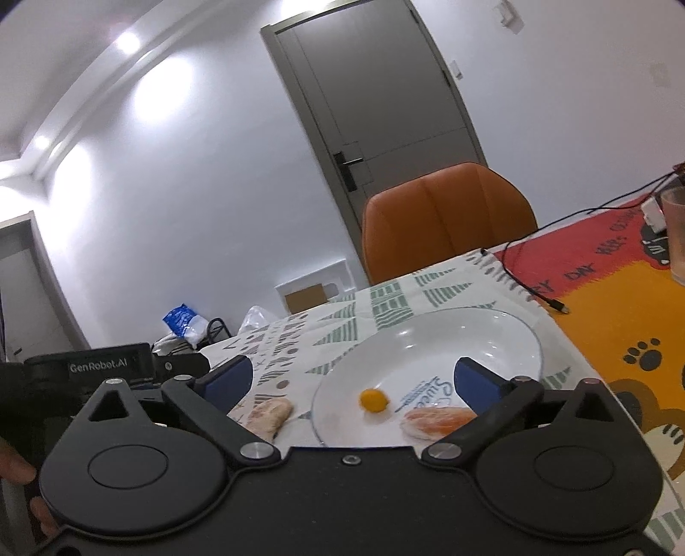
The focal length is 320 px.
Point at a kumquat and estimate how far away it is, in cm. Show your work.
Position in the image: (373, 400)
Edge pixels: (358, 400), (389, 400)
Apparent size = 389 - 358 = 31 px
Physical size ≈ 2.8 cm
Depth = focal length × physical size / apparent size = 320 × 2.8 / 31 = 28.9 cm
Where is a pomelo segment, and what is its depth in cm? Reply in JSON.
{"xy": [269, 417], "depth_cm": 31.9}
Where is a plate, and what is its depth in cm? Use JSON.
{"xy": [491, 338], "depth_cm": 27.9}
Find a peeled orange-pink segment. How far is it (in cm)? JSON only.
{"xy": [437, 420], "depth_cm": 21.3}
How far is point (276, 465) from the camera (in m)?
0.053
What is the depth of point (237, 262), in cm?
186.1
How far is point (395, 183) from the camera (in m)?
1.667
